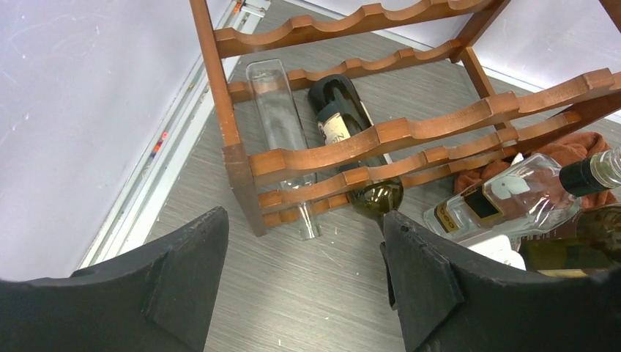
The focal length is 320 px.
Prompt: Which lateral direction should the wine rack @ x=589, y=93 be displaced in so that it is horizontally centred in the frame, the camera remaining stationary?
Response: Left.

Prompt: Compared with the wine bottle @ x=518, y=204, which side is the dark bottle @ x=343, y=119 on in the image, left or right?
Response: Left.

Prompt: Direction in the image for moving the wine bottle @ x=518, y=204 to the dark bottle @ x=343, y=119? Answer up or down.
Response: Up.

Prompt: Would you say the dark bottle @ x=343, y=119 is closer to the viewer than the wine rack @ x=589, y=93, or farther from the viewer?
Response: Farther.

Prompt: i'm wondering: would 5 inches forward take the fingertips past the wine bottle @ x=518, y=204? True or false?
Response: True.

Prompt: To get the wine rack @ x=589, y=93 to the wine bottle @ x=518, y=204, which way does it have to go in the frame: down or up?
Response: Down.

